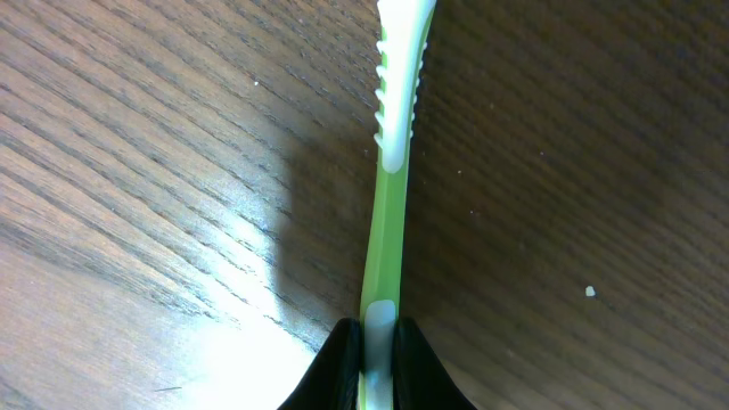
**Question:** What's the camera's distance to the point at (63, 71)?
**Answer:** Around 8.8 cm.

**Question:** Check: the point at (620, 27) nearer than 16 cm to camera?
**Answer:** Yes.

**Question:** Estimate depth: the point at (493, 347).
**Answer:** Around 10.4 cm.

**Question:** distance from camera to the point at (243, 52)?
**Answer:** Around 8.6 cm.

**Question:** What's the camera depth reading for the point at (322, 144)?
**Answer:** Around 9.0 cm.

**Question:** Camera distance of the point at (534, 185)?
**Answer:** Around 9.1 cm.

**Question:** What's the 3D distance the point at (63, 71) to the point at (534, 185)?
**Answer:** Around 11.8 cm.

